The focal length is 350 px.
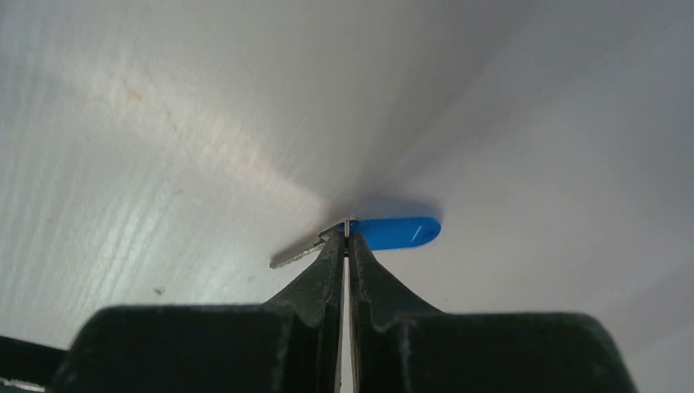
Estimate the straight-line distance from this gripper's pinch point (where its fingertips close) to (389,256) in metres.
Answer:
0.041

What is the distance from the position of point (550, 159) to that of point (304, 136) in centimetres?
11.0

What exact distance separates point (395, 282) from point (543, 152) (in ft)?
0.346

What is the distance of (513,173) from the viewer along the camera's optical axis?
160 mm

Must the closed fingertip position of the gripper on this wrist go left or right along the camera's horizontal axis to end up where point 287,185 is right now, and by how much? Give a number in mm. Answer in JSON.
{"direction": "left", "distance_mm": 25}

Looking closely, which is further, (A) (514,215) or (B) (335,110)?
(A) (514,215)

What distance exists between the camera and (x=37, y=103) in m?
0.120

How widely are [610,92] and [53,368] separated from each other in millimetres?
333

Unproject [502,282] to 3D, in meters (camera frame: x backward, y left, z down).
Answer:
(-0.204, -0.089, 0.050)

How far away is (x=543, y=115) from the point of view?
0.144 meters

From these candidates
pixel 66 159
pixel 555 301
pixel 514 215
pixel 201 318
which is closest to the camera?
pixel 201 318

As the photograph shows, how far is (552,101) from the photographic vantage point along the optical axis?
141 millimetres

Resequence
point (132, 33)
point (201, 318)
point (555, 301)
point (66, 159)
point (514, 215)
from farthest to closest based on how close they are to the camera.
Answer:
point (555, 301), point (514, 215), point (66, 159), point (132, 33), point (201, 318)

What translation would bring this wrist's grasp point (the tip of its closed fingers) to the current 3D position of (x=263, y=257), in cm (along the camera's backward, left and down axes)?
(-2.3, 4.1, 1.3)

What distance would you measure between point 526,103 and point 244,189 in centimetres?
12.1

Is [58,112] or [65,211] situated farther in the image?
[65,211]

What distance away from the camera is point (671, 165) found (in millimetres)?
168

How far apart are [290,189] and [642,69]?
0.491 feet

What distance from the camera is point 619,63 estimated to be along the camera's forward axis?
0.443ft

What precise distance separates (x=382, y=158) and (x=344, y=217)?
3.4cm

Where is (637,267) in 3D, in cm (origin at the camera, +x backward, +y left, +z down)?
(-21.1, -17.4, 4.3)

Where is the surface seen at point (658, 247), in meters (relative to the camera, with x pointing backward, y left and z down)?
(-0.202, -0.179, 0.029)

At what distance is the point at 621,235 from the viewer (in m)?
0.192

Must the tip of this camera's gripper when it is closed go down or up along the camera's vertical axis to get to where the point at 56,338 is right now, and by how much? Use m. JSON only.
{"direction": "down", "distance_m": 0.060}

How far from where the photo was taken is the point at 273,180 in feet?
0.486

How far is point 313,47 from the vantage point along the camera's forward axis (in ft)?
0.392

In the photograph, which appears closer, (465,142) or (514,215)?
(465,142)
